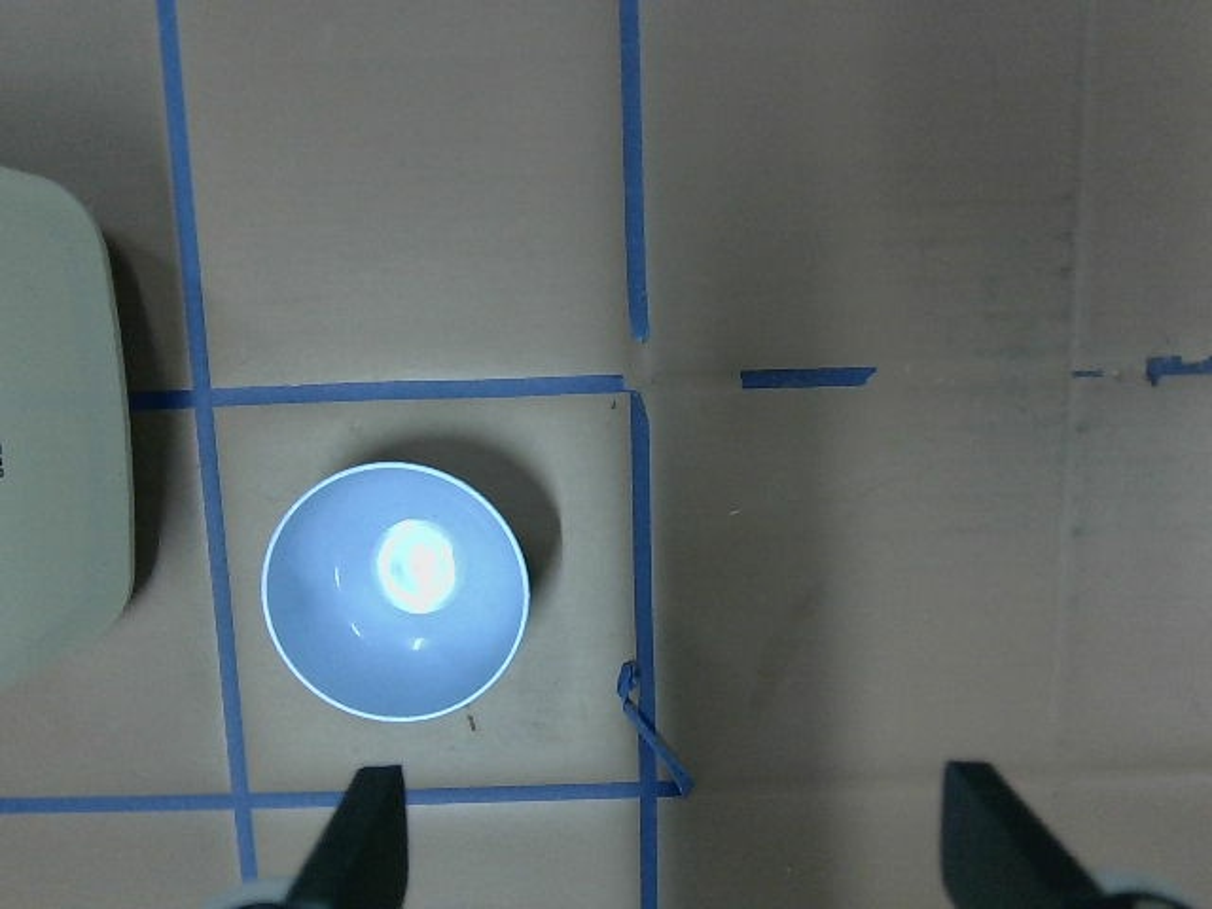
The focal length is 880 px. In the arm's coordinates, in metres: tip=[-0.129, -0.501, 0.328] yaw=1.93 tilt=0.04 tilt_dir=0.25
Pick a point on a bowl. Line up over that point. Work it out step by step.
Bowl: at (392, 576)
Where the gripper would land: (636, 474)
Offset right in the picture: about -0.137 m
Offset up in the picture: about -0.057 m
Picture right, in the arm's axes = (cos(yaw), sin(yaw)) = (cos(1.93), sin(1.93)) = (-0.352, 0.936)
Picture up, in the arm's axes = (-sin(yaw), cos(yaw)) = (-0.936, -0.352)
Move = offset right * picture right + offset up * picture up = -0.137 * (-0.352, 0.936) + (-0.057) * (-0.936, -0.352) = (0.102, -0.108) m
Goal = tip + move = (-0.129, -0.501) + (0.102, -0.108) = (-0.027, -0.609) m
Distance to move = sqrt(0.102^2 + (-0.108)^2) = 0.149 m
Lined up before the move (within 0.02 m)? 0.149 >= 0.02, so no
